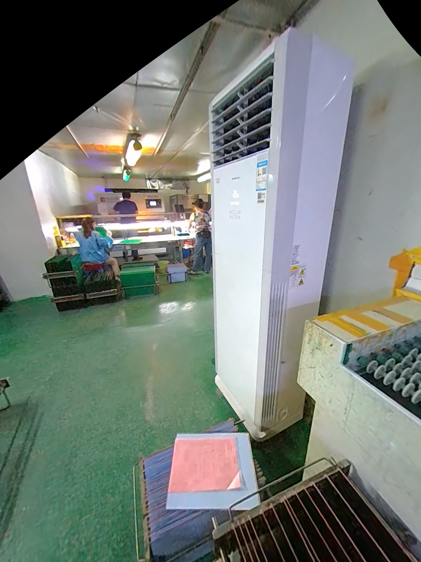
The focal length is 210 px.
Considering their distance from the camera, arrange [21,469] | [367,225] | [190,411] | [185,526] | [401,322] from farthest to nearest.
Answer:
[190,411], [21,469], [367,225], [185,526], [401,322]

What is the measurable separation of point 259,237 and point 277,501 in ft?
3.820

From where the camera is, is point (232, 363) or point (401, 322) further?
point (232, 363)

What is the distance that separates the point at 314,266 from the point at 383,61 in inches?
37.17

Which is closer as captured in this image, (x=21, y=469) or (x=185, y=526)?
(x=185, y=526)

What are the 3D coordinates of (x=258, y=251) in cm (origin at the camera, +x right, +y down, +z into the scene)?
(32.0, -20.0, 143.4)

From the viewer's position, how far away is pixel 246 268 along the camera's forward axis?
5.238 feet

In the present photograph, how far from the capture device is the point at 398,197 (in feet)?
3.324

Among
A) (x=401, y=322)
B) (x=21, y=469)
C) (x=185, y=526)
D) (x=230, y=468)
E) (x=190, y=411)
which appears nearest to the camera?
(x=401, y=322)

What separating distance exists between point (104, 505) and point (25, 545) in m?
0.335

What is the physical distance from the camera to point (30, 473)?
4.277ft

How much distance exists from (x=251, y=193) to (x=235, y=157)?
0.272m

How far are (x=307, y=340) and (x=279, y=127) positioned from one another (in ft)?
2.768

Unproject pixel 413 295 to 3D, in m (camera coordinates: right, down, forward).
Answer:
(0.878, 0.062, 0.928)

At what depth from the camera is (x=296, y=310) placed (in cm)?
122.7

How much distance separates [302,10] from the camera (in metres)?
1.249

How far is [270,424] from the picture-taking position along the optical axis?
143.1 centimetres

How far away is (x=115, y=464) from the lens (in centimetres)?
137.0

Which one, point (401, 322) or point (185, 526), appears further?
point (185, 526)

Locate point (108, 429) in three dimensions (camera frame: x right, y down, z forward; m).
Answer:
(-0.775, 1.126, 1.634)

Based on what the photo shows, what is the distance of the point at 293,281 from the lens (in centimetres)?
111.4

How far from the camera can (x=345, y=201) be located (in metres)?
1.219

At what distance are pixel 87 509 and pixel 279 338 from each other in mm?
1398
